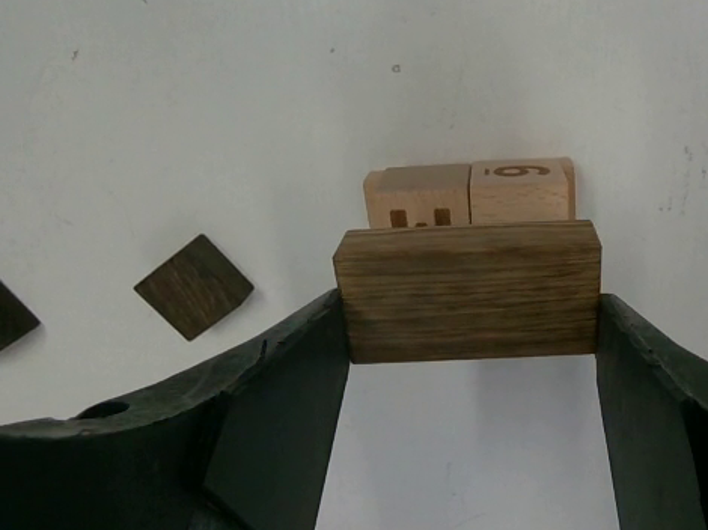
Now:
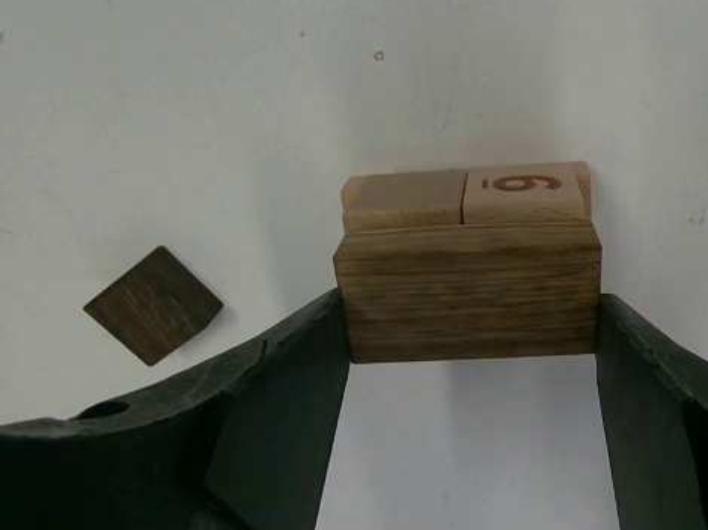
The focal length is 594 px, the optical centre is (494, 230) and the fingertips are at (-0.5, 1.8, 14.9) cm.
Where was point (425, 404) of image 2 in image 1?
[428, 392]
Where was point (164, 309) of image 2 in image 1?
[205, 288]
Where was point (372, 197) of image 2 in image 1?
[391, 188]
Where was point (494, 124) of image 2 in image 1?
[494, 125]
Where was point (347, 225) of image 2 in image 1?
[370, 211]
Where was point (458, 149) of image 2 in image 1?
[463, 146]
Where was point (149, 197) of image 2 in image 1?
[194, 191]
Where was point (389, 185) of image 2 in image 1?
[404, 178]
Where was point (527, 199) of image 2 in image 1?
[522, 182]
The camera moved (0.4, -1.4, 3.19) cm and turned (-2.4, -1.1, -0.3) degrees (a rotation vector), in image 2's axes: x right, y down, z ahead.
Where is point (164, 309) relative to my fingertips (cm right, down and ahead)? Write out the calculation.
In image 1: (205, 288)
Lens distortion: small
With the camera's turn undone = (205, 288) rotated by (2.4, 1.1, 0.3) degrees = (220, 261)
Shift in x = 220 − 164 = 56 px
Pixels from centre = 220 − 494 = -274 px
Depth = (focal length × move right − pixels from centre × move ahead) / shift = (594 × 0.4 − (-274) × 3.19) / 56 = (237.6 − (-874.06)) / 56 = 1111.66 / 56 = 19.9 cm
Right of the camera = (x − centre x) × depth / focal length = (164 − 494) × 19.9 / 594 = -11.1 cm
Down from the camera = (y − centre y) × depth / focal length = (309 − 230) × 19.9 / 594 = 2.6 cm
From the fingertips = (right, down, depth) − fingertips = (-11.1, 2.6, 19.9) − (-0.5, 1.8, 14.9) = (-10.6, 0.8, 5.0) cm
Between the fingers? no
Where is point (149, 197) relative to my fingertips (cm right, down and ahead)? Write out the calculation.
In image 1: (194, 191)
Lens distortion: small
With the camera's turn undone = (194, 191) rotated by (2.4, 1.1, 0.3) degrees = (207, 165)
Shift in x = 207 − 149 = 58 px
Pixels from centre = 207 − 494 = -287 px
Depth = (focal length × move right − pixels from centre × move ahead) / shift = (594 × 0.4 − (-287) × 3.19) / 58 = (237.6 − (-915.53)) / 58 = 1153.13 / 58 = 19.9 cm
Right of the camera = (x − centre x) × depth / focal length = (149 − 494) × 19.9 / 594 = -11.6 cm
Down from the camera = (y − centre y) × depth / focal length = (197 − 230) × 19.9 / 594 = -1.1 cm
From the fingertips = (right, down, depth) − fingertips = (-11.6, -1.1, 19.9) − (-0.5, 1.8, 14.9) = (-11.1, -2.9, 5.0) cm
Between the fingers? no
